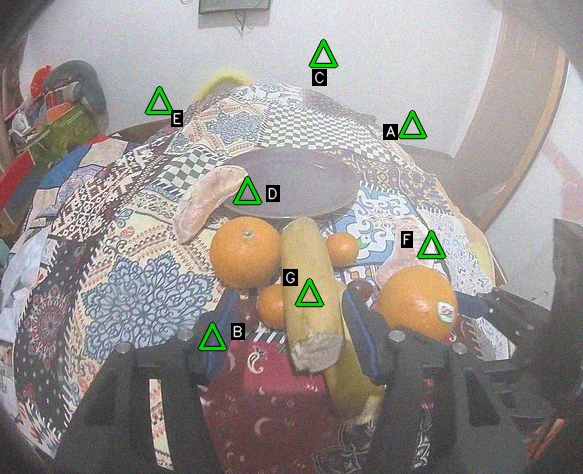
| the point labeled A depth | 1537 millimetres |
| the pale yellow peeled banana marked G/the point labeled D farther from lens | The point labeled D |
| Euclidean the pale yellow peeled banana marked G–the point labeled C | 1491 millimetres |
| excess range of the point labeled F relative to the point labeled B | 140 millimetres |
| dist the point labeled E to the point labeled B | 1569 millimetres |
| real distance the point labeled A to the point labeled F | 1842 millimetres |
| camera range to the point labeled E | 1061 millimetres |
